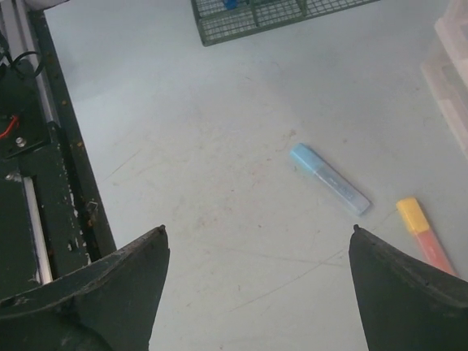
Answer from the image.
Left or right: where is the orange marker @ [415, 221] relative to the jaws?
Easy: right.
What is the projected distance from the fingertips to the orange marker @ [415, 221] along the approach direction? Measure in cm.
Roughly 13.8 cm.
